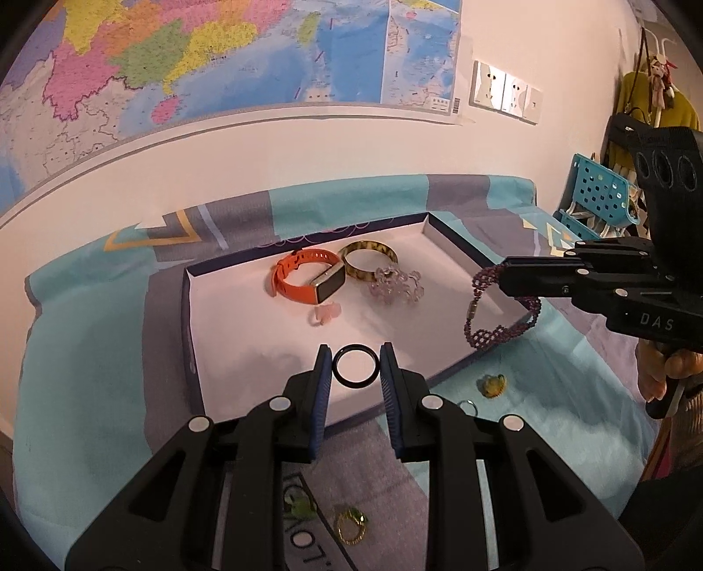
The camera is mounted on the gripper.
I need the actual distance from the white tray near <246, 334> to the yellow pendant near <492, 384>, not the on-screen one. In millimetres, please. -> About 206 mm.
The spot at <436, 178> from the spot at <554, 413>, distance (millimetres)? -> About 390 mm.
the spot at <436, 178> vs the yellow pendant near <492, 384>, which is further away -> The spot at <436, 178>.
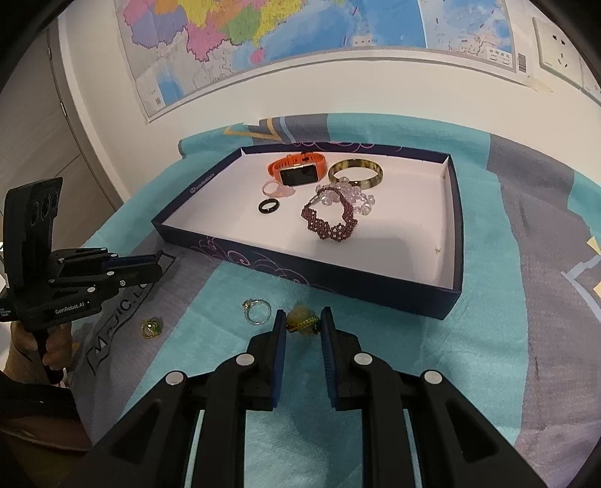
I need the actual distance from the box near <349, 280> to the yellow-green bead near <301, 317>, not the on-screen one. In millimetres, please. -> About 36 mm.
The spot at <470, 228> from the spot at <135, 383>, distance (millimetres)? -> About 313 mm.
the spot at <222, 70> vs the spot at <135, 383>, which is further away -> The spot at <222, 70>.
